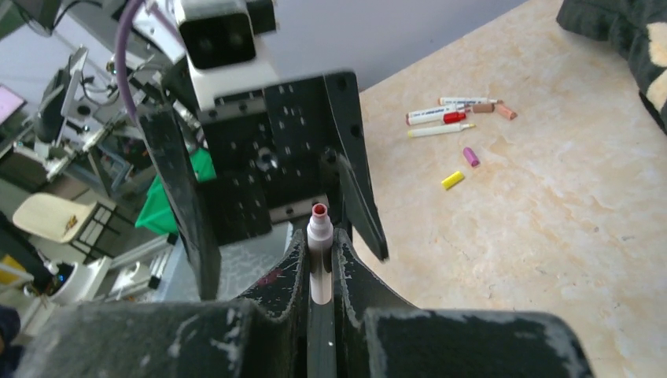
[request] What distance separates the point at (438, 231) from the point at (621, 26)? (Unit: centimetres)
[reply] Estimated: 31.3 centimetres.
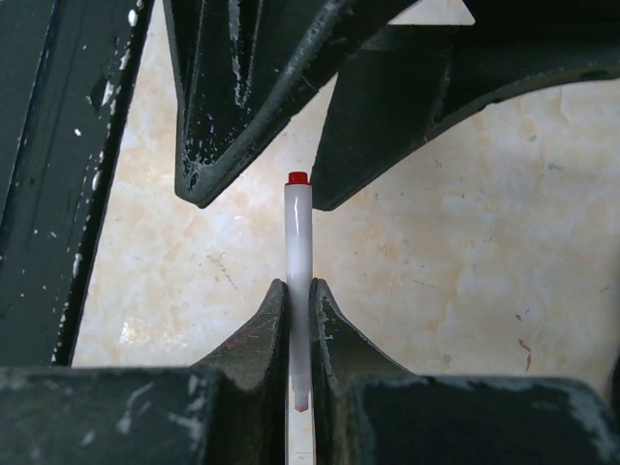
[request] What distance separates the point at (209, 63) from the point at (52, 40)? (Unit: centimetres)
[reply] Estimated: 28.1 centimetres.
